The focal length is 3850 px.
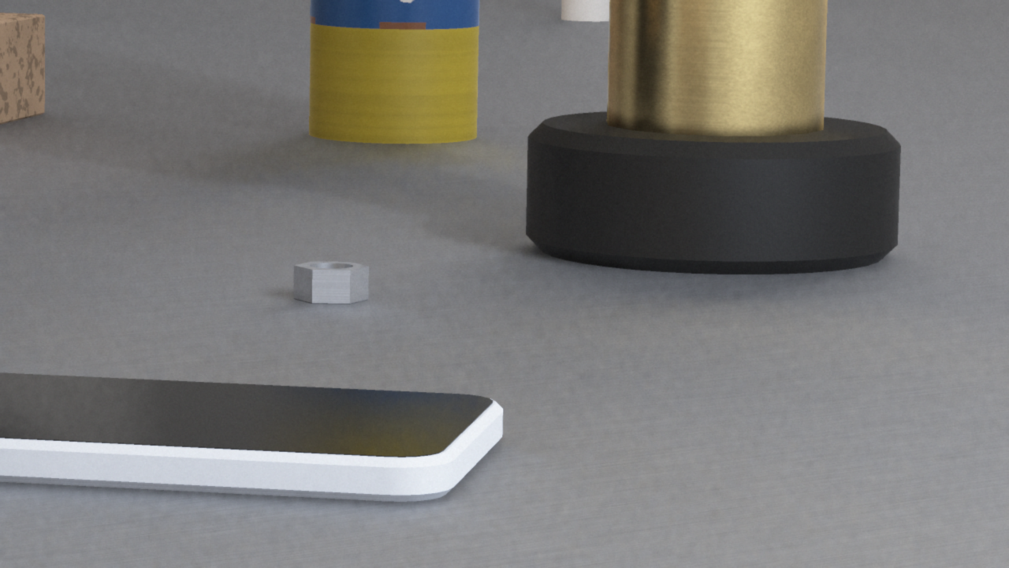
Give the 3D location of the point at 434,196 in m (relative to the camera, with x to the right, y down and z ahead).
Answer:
(-0.022, -0.027, 1.188)

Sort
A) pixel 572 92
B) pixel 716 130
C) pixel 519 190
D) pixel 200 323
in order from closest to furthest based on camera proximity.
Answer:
1. pixel 200 323
2. pixel 716 130
3. pixel 519 190
4. pixel 572 92

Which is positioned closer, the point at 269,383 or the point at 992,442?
the point at 992,442

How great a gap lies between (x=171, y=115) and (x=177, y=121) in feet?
0.083

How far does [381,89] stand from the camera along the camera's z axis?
4.416 feet

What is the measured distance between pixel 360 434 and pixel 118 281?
275 mm

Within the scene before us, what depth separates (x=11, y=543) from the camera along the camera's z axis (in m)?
0.651

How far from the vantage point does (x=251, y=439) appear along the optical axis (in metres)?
0.707

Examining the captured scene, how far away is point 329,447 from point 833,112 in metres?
0.829

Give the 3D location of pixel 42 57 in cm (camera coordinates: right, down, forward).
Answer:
(-17.1, -8.4, 142.7)

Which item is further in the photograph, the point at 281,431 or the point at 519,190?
the point at 519,190

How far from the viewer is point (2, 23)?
1385mm

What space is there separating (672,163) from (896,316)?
93mm

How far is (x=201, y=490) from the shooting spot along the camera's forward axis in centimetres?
69.9

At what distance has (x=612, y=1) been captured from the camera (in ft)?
3.432

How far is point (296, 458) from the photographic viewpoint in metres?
0.695

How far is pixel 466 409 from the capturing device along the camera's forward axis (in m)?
0.745
